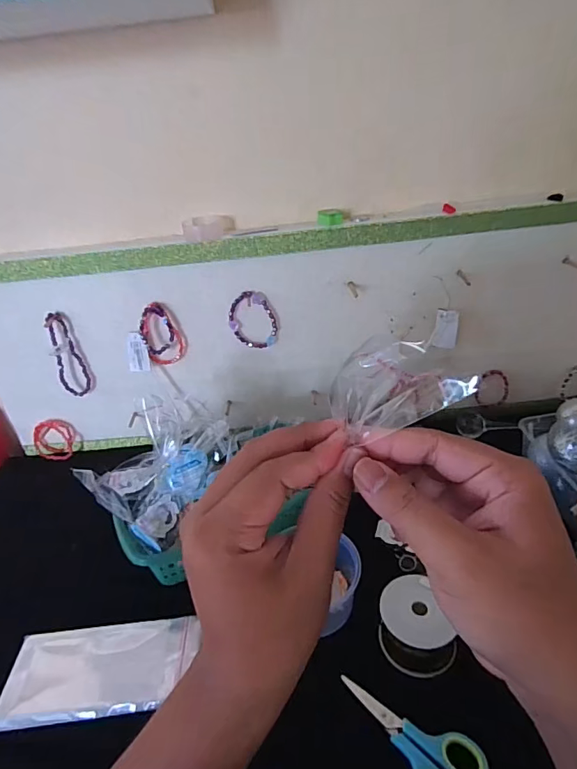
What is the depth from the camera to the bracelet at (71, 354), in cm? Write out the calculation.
Opposite edges: (48, 313), (83, 396)
Real size across the view ~ 12.6 cm
Size in pixels = sqrt((83 - 48)**2 + (396 - 313)**2) = 90 px
Focal length ~ 460 px
Depth = focal length * real size / size in pixels = 460 * 12.6 / 90 = 64.4 cm
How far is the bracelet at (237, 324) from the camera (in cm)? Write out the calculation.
Opposite edges: (254, 290), (254, 348)
Real size across the view ~ 8.0 cm
Size in pixels = 348 - 290 = 58 px
Depth = focal length * real size / size in pixels = 460 * 8.0 / 58 = 63.4 cm
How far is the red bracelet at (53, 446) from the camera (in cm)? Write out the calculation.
Opposite edges: (32, 437), (77, 437)
Real size across the view ~ 7.0 cm
Size in pixels = 77 - 32 = 45 px
Depth = focal length * real size / size in pixels = 460 * 7.0 / 45 = 71.6 cm
